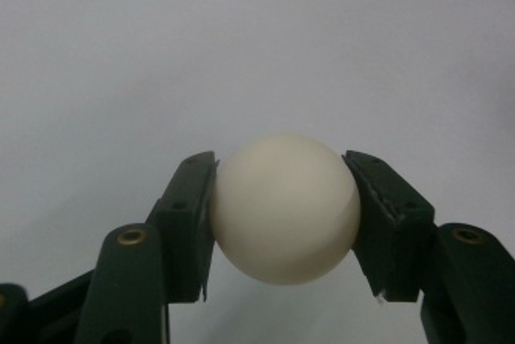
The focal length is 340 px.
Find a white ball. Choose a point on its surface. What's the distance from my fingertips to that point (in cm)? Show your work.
Where the fingertips would meet: pixel (276, 180), depth ≈ 11.4 cm
White ball: pixel (285, 202), depth ≈ 6.9 cm
Ahead = object depth − fingertip depth = 6.9 − 11.4 = -4.5 cm
Right of the fingertips ≈ -0.2 cm
Down from the fingertips ≈ 0.2 cm
Straight-line distance = √(ahead² + right² + down²) = √((-4.5)² + (-0.2)² + 0.2²) = 4.5 cm
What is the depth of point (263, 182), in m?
0.070
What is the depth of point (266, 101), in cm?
22.3
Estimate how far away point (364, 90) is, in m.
0.247
